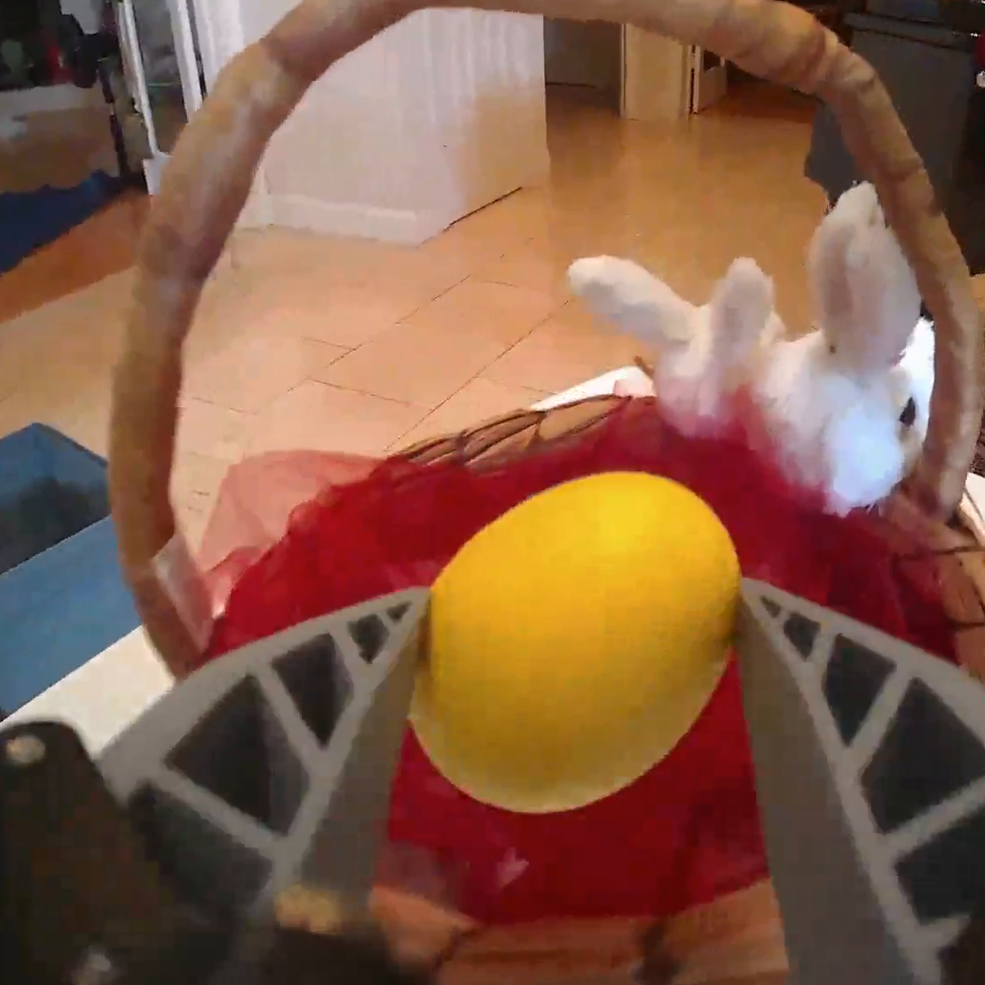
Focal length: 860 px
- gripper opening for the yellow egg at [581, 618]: 1.7 inches.
